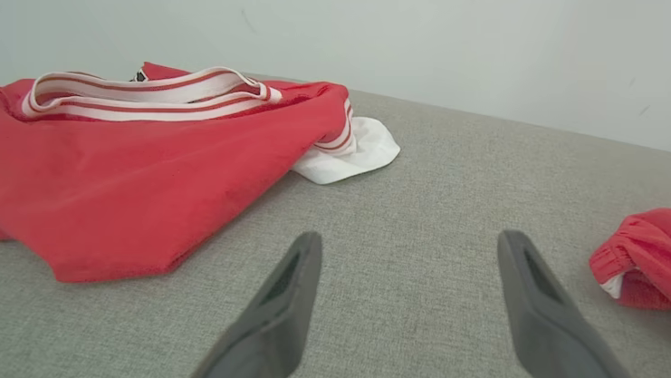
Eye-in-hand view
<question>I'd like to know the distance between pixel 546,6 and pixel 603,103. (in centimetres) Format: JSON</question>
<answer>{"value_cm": 15.9}</answer>
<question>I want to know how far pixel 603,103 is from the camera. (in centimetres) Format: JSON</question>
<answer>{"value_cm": 58.9}</answer>
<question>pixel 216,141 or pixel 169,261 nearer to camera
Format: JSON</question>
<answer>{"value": "pixel 169,261"}</answer>
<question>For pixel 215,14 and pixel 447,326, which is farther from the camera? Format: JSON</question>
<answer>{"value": "pixel 215,14"}</answer>
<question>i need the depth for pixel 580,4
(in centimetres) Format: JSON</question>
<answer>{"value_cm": 54.8}</answer>
